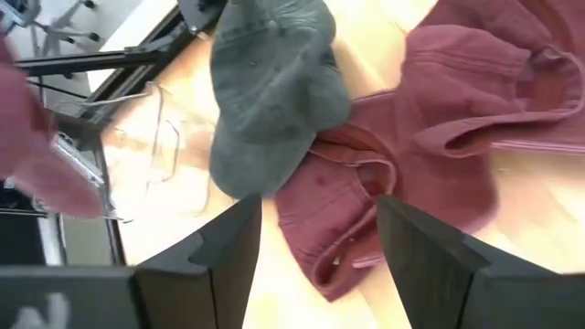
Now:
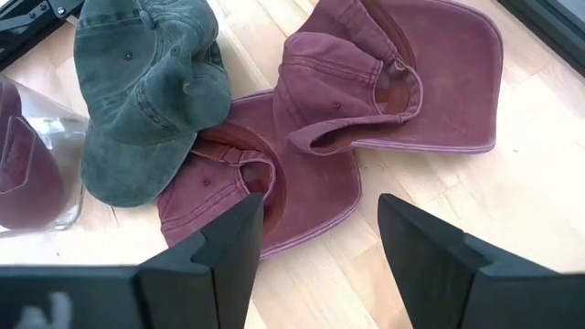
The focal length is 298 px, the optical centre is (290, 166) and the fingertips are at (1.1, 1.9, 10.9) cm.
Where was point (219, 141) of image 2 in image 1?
[337, 141]
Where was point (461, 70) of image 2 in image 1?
out of view
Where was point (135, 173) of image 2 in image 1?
[257, 169]
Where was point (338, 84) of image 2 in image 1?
[471, 80]
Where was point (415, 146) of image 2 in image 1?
[576, 148]
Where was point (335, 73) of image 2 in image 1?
[468, 68]
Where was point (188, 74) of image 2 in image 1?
[315, 76]
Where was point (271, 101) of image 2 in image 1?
[391, 101]
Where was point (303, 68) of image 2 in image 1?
[430, 65]
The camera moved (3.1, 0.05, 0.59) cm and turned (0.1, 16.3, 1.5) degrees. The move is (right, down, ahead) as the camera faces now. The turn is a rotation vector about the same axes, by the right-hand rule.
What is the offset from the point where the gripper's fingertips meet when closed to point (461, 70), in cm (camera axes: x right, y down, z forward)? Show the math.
In image 1: out of view, so can't triangulate
Estimated depth ≈ 29.4 cm
Right of the camera = (x − centre x) × depth ÷ focal length = (461 − 290) × 29.4 ÷ 298 = 16.9 cm
Down from the camera = (y − centre y) × depth ÷ focal length = (70 − 166) × 29.4 ÷ 298 = -9.5 cm
Offset = (right, down, depth) − fingertips = (16.9, -9.5, 29.4) − (1.1, 1.9, 10.9) = (15.8, -11.4, 18.5) cm
Between the fingers? no
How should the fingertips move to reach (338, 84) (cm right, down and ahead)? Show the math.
In image 1: (471, 80)
Lens distortion: small
Without the rotation = (471, 80) rotated by (-0.1, -16.3, -1.5) degrees = (368, 87)
Parallax in x = 368 − 338 = 30 px
Pixels from centre = 368 − 290 = 78 px
Depth = (focal length × move right − pixels from centre × move ahead) ÷ parallax = (298 × 3.1 − 78 × 0.59) ÷ 30 = (923.8 − 46.02) ÷ 30 = 877.78 ÷ 30 = 29.3 cm
Right of the camera = (x − centre x) × depth ÷ focal length = (338 − 290) × 29.3 ÷ 298 = 4.7 cm
Down from the camera = (y − centre y) × depth ÷ focal length = (84 − 166) × 29.3 ÷ 298 = -8.1 cm
Offset = (right, down, depth) − fingertips = (4.7, -8.1, 29.3) − (1.1, 1.9, 10.9) = (3.6, -10.0, 18.4) cm
Between the fingers? no
